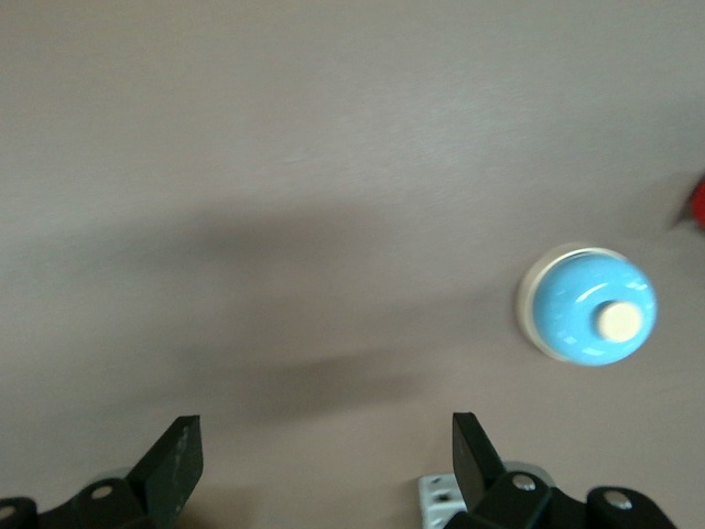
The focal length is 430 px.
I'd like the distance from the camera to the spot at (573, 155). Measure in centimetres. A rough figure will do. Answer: 22 cm
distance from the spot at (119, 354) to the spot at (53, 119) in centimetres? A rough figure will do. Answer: 13 cm
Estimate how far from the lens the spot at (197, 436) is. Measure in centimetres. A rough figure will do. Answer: 15 cm
